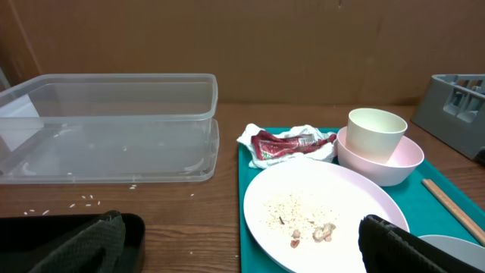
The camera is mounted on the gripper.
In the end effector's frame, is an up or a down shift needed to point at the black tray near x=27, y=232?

In the end effector's frame, the vertical direction toward the black tray near x=27, y=232 is down.

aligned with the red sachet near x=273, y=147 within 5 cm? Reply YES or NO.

NO

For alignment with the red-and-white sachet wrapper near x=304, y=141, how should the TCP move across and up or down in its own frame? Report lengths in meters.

It's 0.098 m to the right and 0.110 m down.

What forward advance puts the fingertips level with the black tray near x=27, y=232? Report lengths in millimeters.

113 mm or so.

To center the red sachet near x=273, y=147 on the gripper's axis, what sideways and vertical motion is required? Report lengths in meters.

The alignment correction needed for the red sachet near x=273, y=147 in the gripper's own frame is 0.047 m to the right and 0.111 m down.

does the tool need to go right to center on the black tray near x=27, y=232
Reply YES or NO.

NO

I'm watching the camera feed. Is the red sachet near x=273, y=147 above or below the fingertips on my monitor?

In the photo, the red sachet near x=273, y=147 is above the fingertips.

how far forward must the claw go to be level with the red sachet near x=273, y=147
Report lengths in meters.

Approximately 0.269 m.

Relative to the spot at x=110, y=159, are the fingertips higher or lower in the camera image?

In the camera image, the fingertips appear lower than the spot at x=110, y=159.

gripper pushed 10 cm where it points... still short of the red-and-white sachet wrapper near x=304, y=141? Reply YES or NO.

YES

